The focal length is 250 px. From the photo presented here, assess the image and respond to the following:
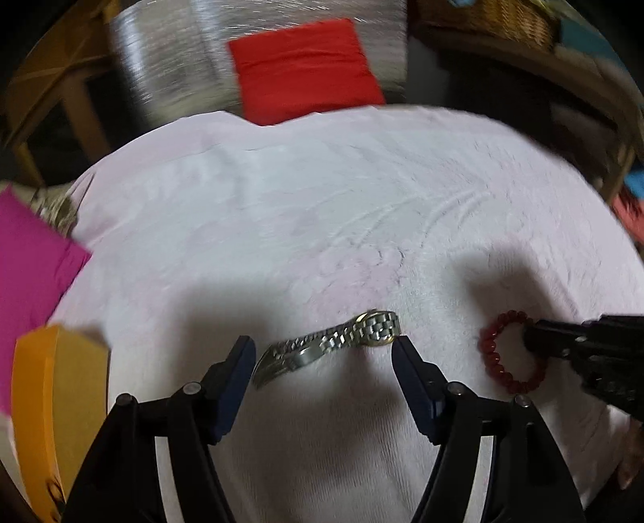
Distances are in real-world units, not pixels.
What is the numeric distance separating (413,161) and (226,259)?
0.810 ft

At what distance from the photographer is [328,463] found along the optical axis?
111mm

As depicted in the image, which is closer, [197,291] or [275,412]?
[275,412]

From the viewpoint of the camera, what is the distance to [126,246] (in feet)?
0.866

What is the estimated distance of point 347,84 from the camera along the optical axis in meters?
0.527

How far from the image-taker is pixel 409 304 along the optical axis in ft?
0.532

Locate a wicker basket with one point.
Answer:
(495, 15)

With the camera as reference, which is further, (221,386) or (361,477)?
(361,477)

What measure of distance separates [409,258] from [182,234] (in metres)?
0.238

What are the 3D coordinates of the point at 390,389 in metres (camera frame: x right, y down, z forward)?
(0.041, 0.067, 0.133)

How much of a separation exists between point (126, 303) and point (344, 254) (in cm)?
22.4

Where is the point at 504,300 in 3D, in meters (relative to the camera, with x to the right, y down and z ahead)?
(0.139, 0.018, 0.150)

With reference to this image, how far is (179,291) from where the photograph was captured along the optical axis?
19.6 centimetres

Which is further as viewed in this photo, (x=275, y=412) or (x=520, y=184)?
(x=520, y=184)

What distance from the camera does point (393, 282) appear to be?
6.80 inches

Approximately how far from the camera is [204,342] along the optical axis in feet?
0.542

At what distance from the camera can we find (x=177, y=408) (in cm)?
6.1

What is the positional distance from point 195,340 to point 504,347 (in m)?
0.225
